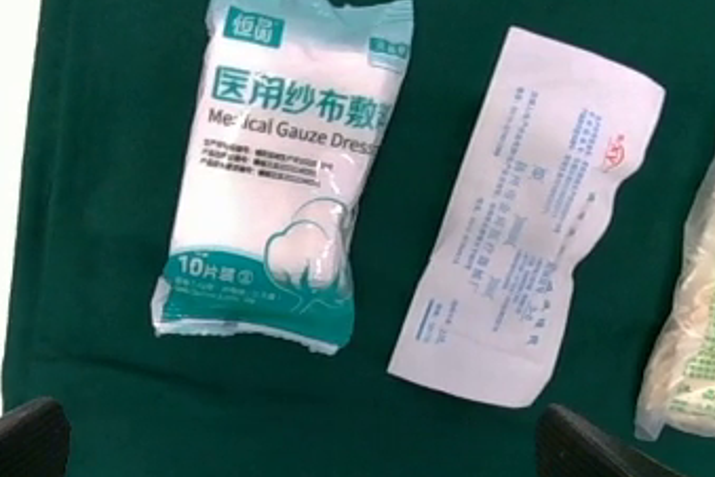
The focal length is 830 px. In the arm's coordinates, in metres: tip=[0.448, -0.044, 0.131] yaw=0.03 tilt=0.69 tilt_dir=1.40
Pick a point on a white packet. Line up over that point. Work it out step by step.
White packet: pixel (566, 125)
Spot straight below the gripper: (259, 312)
Error right in the picture ≈ 0.094 m
Error up in the picture ≈ 0.055 m
Picture right, in the arm's axes = (cos(yaw), sin(yaw)) = (cos(0.03), sin(0.03)) = (1.000, 0.030)
Picture up, in the arm's axes = (-sin(yaw), cos(yaw)) = (-0.030, 1.000)
Move = error right × picture right + error up × picture up = 0.094 × (1.000, 0.030) + 0.055 × (-0.030, 1.000) = (0.092, 0.058) m
Target = tip + move = (0.448, -0.044) + (0.092, 0.058) = (0.540, 0.014) m
Length of the move = √(0.092² + 0.058²) = 0.109 m
Already lined up (within 0.02 m)? 0.109 ≥ 0.02, so no
